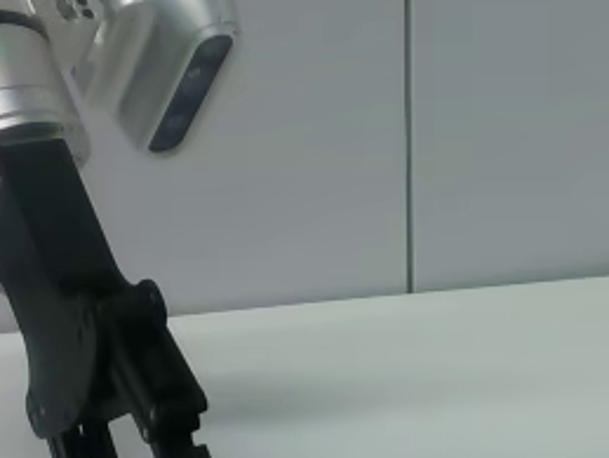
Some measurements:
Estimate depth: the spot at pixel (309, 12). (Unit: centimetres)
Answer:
79.8 centimetres.
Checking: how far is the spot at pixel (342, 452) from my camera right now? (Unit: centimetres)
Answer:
The camera is 60.5 centimetres from the spot at pixel (342, 452).
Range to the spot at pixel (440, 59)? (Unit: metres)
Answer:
Estimated at 0.822 metres.
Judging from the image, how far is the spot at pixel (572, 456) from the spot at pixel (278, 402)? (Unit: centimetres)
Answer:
Straight line: 15.0 centimetres.
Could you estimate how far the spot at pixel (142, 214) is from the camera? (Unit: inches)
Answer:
The spot at pixel (142, 214) sits about 31.6 inches away.
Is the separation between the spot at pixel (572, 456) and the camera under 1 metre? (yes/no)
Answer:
Yes
